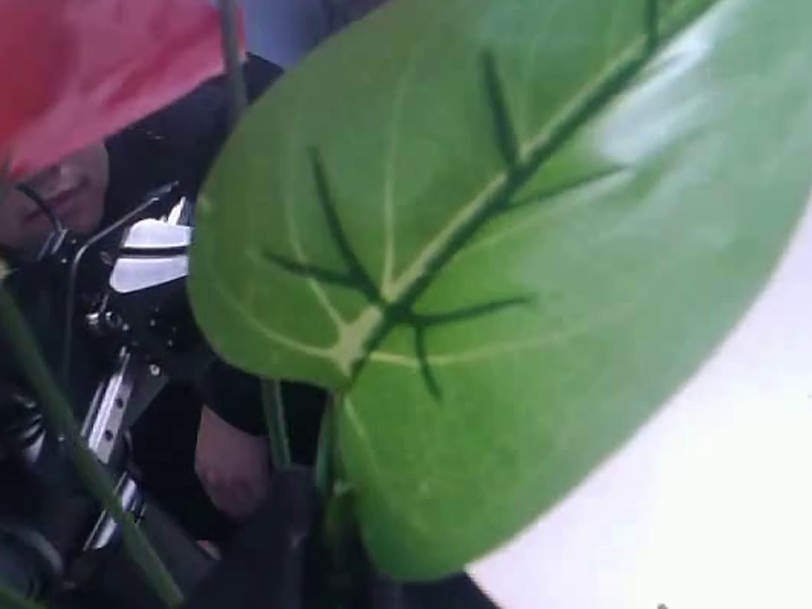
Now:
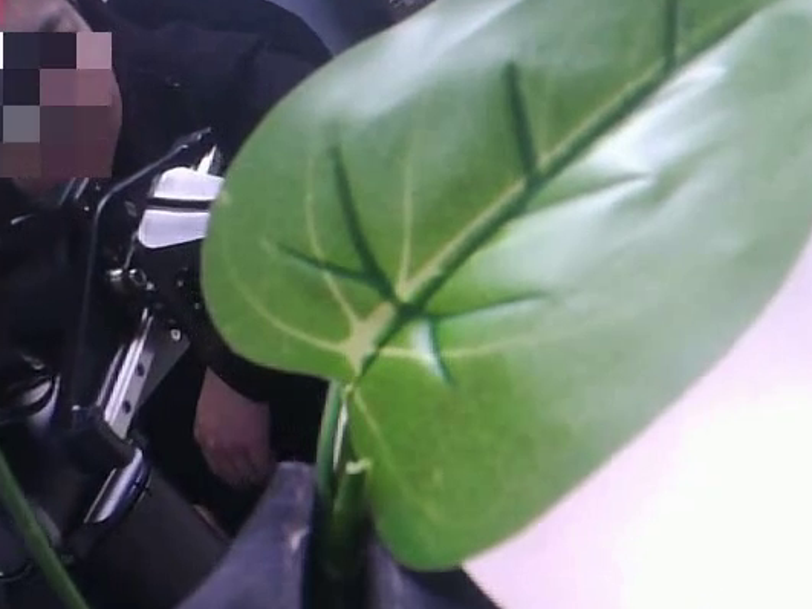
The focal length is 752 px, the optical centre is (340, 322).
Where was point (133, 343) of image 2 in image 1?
[112, 379]
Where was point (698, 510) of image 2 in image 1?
[656, 505]
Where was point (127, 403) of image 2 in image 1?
[109, 432]
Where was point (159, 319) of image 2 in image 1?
[136, 355]
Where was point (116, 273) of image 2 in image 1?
[94, 316]
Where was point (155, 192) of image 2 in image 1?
[126, 242]
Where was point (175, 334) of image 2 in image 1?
[153, 369]
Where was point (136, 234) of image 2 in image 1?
[110, 281]
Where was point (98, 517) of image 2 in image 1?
[97, 545]
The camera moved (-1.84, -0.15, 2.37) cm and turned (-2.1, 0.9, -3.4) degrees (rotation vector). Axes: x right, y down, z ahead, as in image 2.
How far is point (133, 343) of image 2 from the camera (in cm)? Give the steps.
In image 1: (112, 379)
Lens distortion: small
Without the rotation = (112, 379) rotated by (2.1, -0.9, 3.4) degrees = (97, 338)
Parallax in x = 97 - 133 = -36 px
Pixels from centre = 97 - 340 = -243 px
Depth = (focal length * move right - pixels from centre * move ahead) / parallax = (752 * (-1.84) - (-243) * 2.37) / (-36) = (-1383.68 - (-575.91)) / (-36) = -807.77 / (-36) = 22.4 cm
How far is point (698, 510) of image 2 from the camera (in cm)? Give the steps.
In image 1: (656, 505)
Lens distortion: small
Without the rotation = (656, 505) rotated by (2.1, -0.9, 3.4) degrees = (629, 493)
Parallax in x = 629 - 698 = -69 px
Pixels from centre = 629 - 340 = 289 px
Depth = (focal length * move right - pixels from centre * move ahead) / parallax = (752 * (-1.84) - 289 * 2.37) / (-69) = (-1383.68 - 684.93) / (-69) = -2068.61 / (-69) = 30.0 cm
